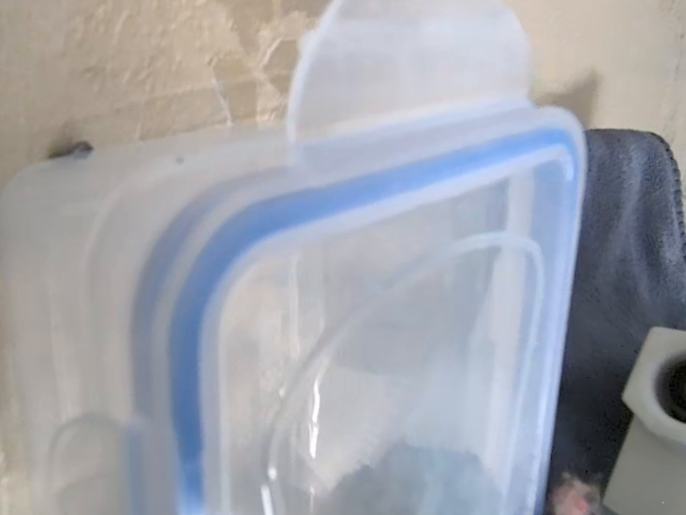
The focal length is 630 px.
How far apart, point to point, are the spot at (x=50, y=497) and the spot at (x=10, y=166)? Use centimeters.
5.2cm.

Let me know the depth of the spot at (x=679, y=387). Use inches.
8.8in.

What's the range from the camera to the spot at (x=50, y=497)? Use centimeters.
10.1cm.

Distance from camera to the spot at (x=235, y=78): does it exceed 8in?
No.

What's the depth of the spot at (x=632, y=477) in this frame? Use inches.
8.2in.

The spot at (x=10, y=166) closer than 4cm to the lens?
No.

